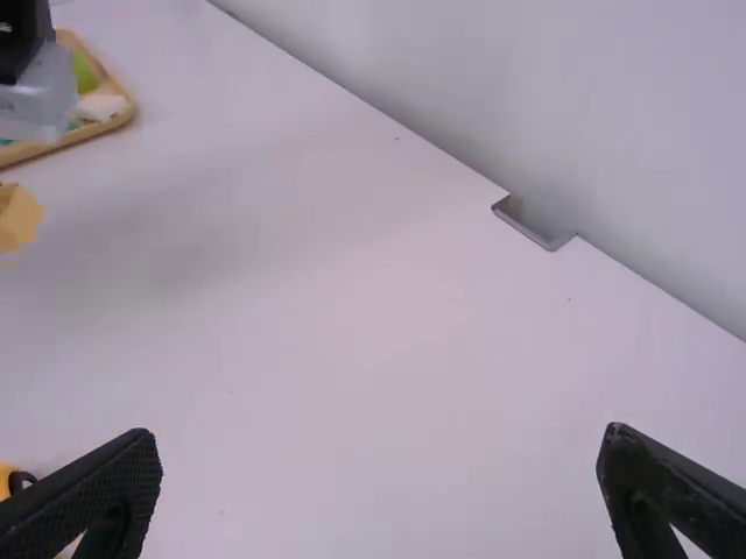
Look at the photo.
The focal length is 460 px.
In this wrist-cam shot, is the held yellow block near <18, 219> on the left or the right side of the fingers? left
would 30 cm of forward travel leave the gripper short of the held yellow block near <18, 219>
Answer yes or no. no
